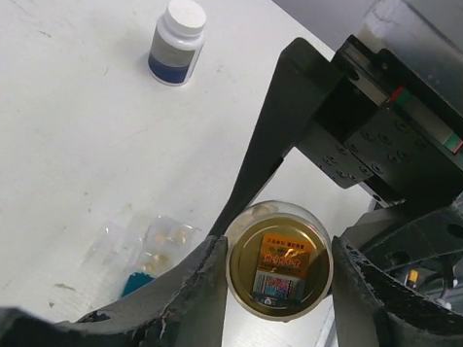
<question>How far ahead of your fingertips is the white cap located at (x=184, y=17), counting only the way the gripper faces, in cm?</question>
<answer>28.9 centimeters</answer>
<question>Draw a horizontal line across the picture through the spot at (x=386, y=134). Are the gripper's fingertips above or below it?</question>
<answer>below</answer>
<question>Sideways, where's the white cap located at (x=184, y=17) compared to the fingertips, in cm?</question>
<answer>left: 9.8 centimeters</answer>
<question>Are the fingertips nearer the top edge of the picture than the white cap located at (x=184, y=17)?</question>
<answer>no</answer>
